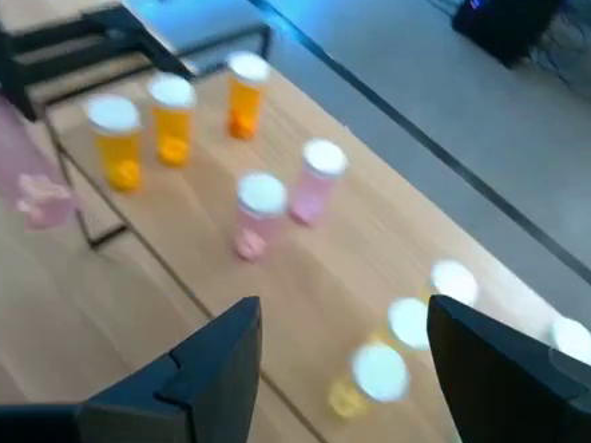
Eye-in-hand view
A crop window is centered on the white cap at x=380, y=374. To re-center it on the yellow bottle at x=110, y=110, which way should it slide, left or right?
left

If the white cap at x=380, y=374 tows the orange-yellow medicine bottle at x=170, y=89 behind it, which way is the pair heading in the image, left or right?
right

